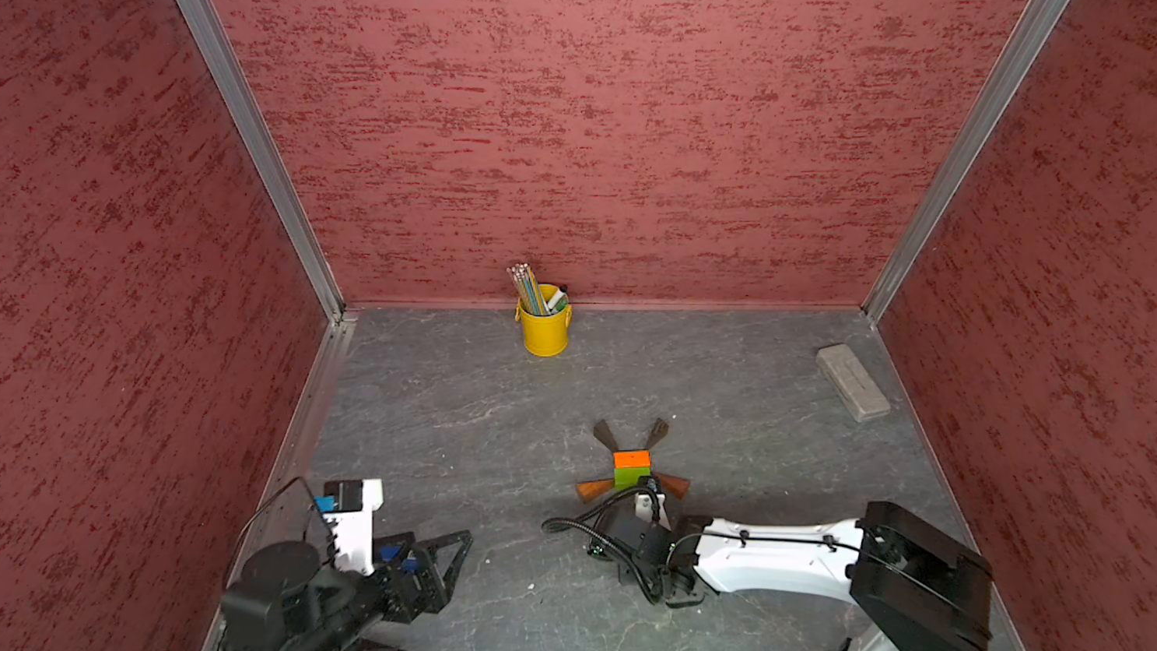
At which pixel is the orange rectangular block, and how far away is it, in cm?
(622, 459), 97.0 cm
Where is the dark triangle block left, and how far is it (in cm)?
(602, 430), 101.3 cm
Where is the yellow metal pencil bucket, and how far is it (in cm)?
(545, 336), 111.9 cm
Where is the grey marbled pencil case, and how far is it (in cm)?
(846, 374), 108.6 cm
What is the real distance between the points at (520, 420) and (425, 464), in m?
0.19
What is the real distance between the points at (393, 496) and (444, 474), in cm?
9.0
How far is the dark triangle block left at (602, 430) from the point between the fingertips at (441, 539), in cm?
43.1
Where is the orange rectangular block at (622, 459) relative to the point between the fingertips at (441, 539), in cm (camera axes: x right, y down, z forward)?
23.0, -3.3, 33.2
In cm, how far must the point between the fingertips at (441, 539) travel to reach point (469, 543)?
5.0
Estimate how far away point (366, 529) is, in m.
0.55
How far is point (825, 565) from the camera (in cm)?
49.4
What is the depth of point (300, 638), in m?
0.46
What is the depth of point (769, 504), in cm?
95.2
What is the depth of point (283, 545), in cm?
47.2
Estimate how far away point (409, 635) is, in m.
0.82
